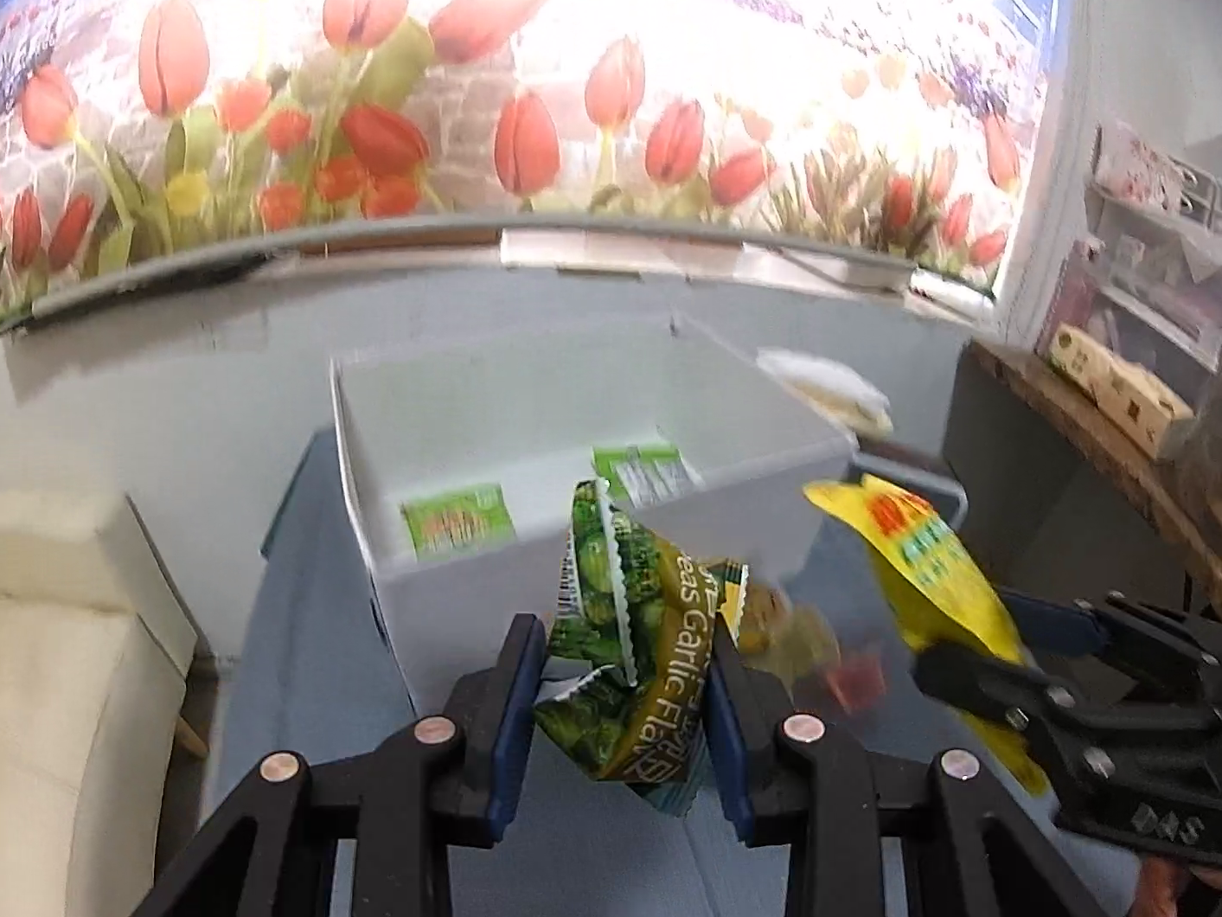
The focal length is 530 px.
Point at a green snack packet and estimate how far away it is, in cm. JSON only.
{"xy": [467, 518], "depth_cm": 35.7}
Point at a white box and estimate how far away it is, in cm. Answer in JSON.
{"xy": [510, 409], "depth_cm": 40.6}
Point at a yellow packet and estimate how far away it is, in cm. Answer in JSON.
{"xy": [933, 585], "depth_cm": 13.9}
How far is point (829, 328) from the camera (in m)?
0.60
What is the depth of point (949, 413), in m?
0.74
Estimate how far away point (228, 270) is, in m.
0.41
